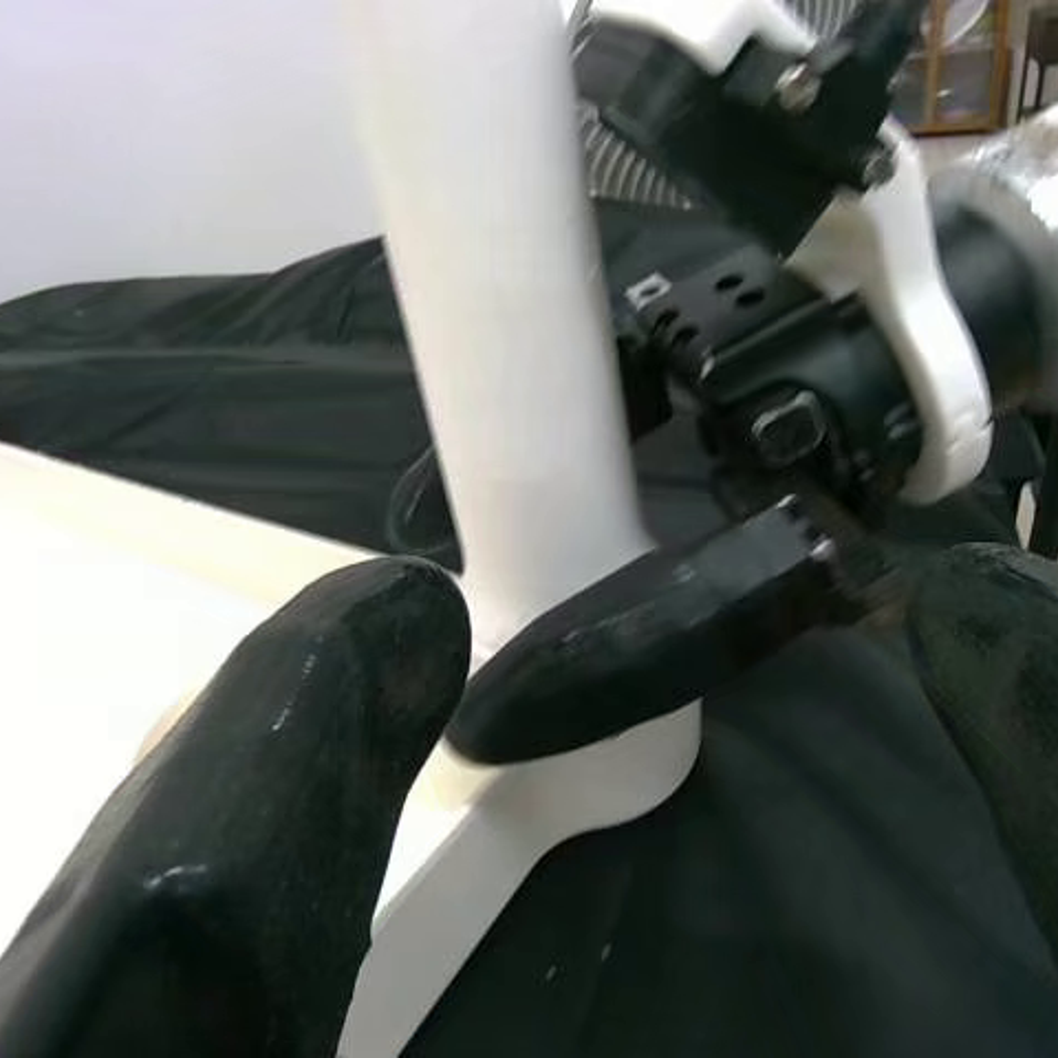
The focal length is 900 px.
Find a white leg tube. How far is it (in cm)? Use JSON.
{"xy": [466, 78], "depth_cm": 13.9}
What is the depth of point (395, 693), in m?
0.083
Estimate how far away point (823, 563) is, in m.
0.141
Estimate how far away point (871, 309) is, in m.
0.164
